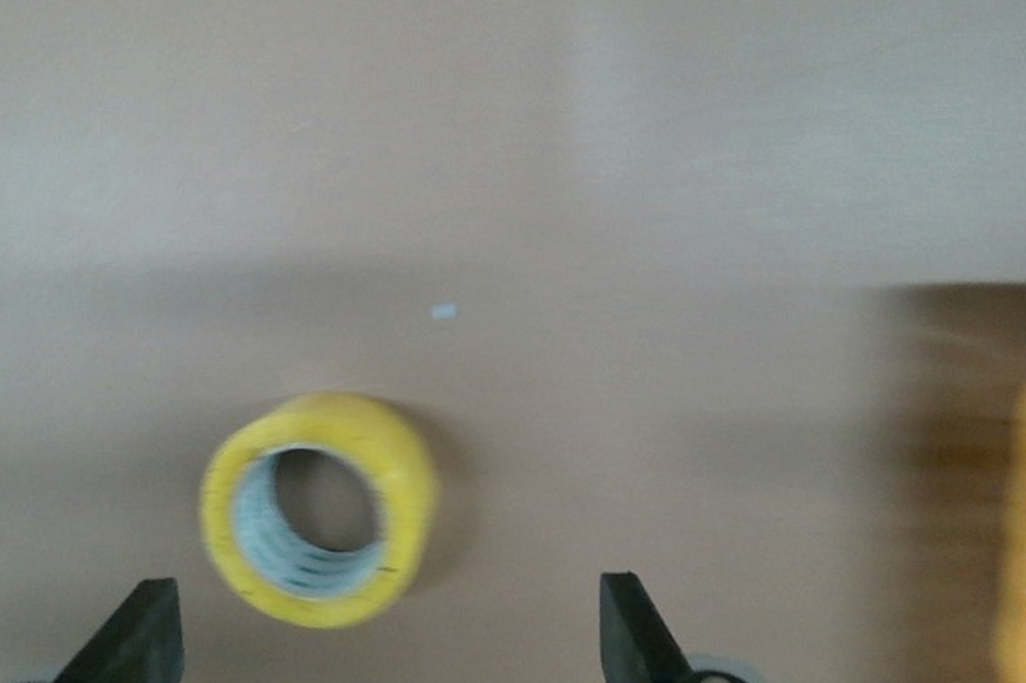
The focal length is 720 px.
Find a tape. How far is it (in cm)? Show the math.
Location: (301, 582)
Edge pixels: (284, 621), (346, 393)
Span in pixels = sqrt((346 - 284)**2 + (621 - 393)**2) = 236 px
Physical span ~ 11.7 cm
Depth = focal length * physical span / span in pixels = 720 * 11.7 / 236 = 35.7 cm
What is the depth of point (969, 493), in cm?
33.0
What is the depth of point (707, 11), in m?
0.332
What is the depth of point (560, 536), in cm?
37.3
